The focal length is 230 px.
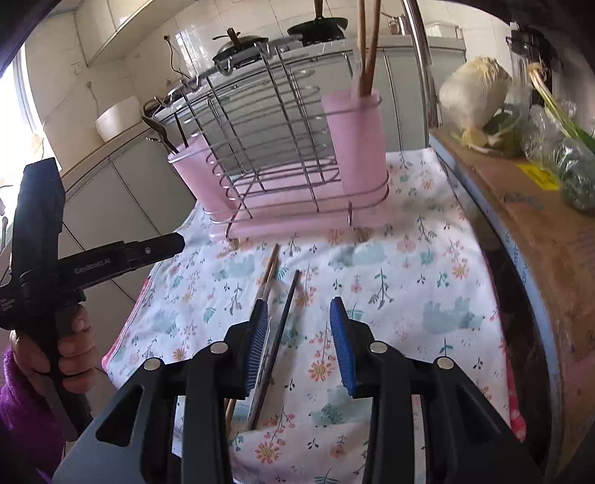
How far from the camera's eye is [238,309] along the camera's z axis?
263 mm

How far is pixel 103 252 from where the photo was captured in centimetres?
10.5

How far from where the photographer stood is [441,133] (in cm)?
38.3

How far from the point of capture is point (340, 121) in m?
0.190

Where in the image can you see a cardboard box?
(527, 223)

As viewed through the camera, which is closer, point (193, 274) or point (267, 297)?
point (267, 297)

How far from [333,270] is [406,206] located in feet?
0.463

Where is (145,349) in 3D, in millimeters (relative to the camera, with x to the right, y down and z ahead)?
(-214, 145, 246)

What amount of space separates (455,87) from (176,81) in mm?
1800

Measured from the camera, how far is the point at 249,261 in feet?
1.017

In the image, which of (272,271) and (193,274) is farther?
(193,274)

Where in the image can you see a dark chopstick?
[281,328]

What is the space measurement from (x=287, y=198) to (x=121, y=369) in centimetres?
35.5

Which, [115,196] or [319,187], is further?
[115,196]

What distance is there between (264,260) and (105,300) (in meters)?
0.845

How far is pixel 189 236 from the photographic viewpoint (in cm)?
39.1

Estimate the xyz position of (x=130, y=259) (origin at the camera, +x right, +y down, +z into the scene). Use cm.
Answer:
(-11.9, 0.9, 13.1)

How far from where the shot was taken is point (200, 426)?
0.042 meters

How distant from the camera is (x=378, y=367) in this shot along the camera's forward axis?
68 millimetres
